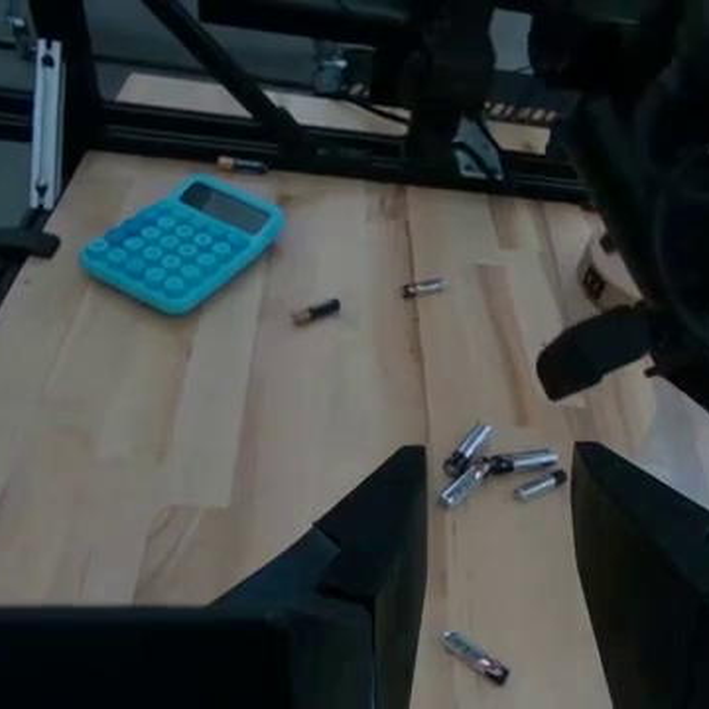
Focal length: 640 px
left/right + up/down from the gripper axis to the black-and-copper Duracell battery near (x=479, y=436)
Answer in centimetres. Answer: Move the gripper 2.8 cm right and 16.8 cm down.
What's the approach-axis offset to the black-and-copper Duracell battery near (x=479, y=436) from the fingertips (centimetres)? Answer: 33.4 cm or so.
